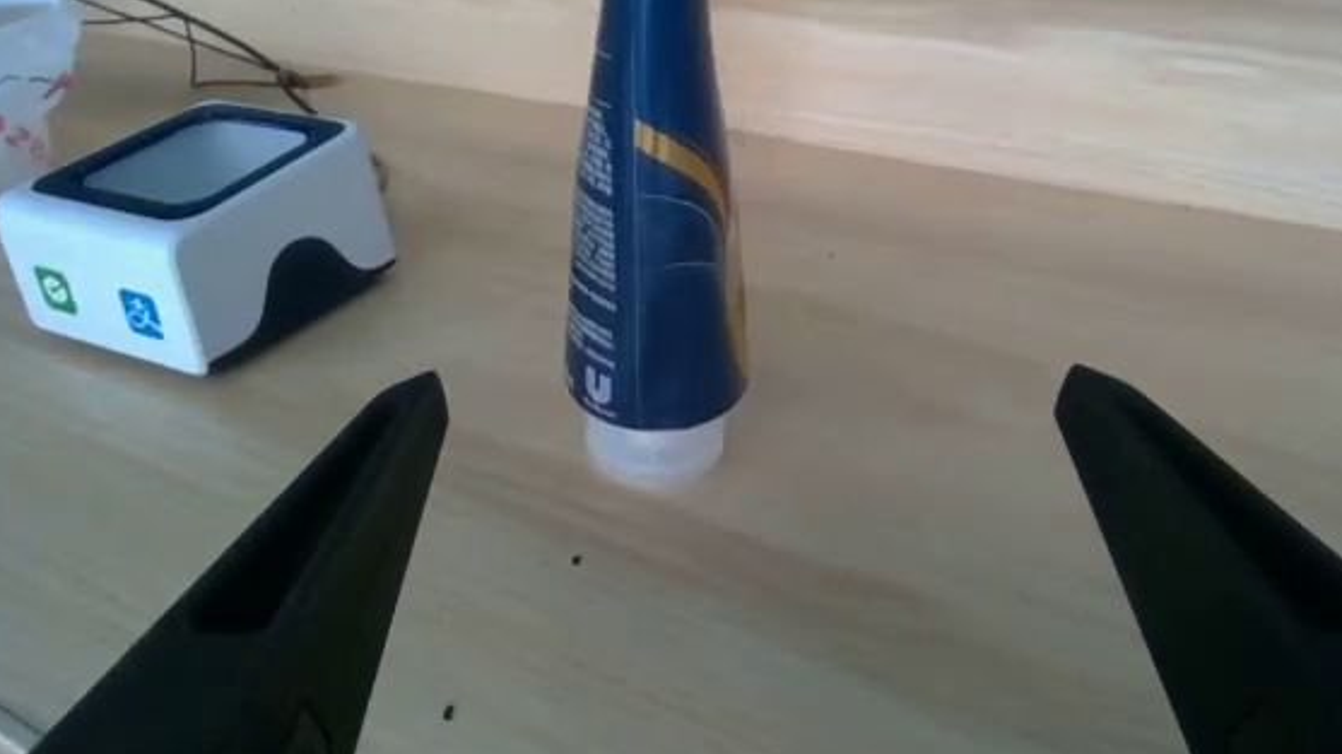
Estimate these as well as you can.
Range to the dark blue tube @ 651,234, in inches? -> Around 7.8in.
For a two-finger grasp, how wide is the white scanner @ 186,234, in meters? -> 0.151m, roughly.
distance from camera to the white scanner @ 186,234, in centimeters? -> Roughly 27.4cm.
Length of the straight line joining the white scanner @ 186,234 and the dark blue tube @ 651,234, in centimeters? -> It comes to 18.6cm.
